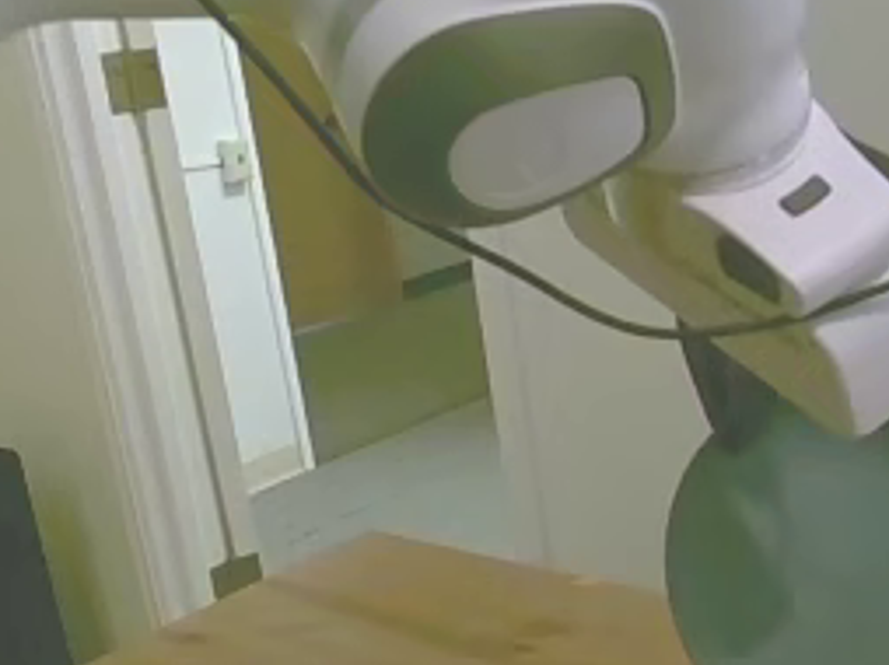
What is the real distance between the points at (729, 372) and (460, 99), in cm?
24.7
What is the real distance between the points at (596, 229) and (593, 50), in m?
0.209
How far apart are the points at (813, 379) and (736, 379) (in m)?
0.079
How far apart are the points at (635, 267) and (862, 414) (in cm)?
13.9
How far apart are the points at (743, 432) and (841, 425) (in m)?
0.116
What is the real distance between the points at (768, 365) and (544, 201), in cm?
15.8
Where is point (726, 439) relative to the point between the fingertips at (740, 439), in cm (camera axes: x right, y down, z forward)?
-0.9, -0.1, -1.4
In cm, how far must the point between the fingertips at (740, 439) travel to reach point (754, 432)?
1.8
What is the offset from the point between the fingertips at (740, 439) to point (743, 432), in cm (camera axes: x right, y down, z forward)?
-0.2, -0.5, -2.7
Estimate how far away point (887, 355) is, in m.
0.547
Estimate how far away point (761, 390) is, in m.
0.661
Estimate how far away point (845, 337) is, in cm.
53.0
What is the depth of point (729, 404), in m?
0.666
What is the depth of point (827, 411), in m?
0.573
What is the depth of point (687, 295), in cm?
61.6
